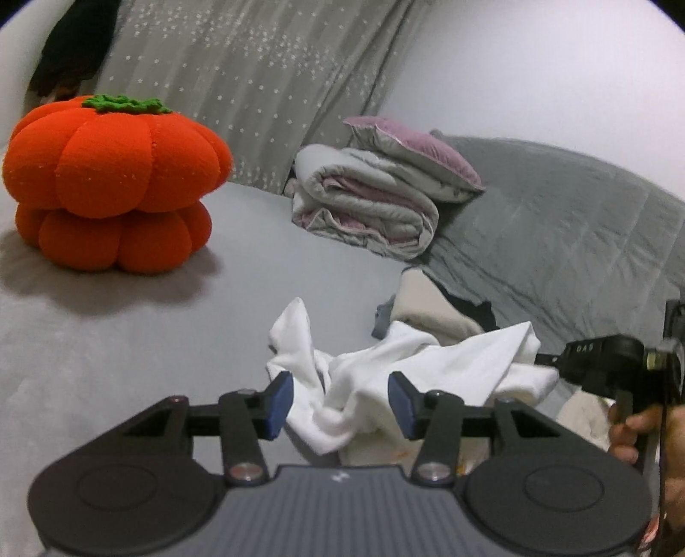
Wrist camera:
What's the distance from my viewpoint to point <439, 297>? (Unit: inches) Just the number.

21.2

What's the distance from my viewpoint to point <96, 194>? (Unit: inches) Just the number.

10.2

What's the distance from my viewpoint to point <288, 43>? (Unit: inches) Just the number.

67.2

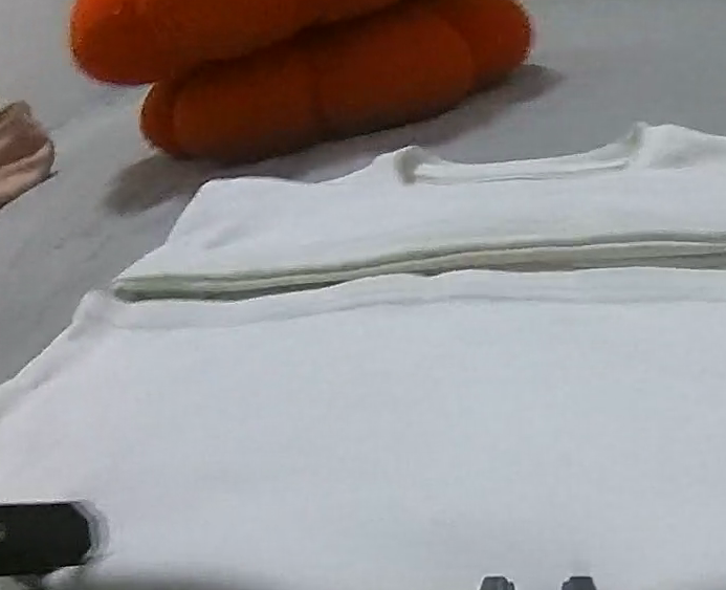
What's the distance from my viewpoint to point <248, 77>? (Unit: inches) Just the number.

23.4

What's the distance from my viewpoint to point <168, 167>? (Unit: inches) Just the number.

27.7

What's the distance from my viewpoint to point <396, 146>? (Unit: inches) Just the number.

21.8

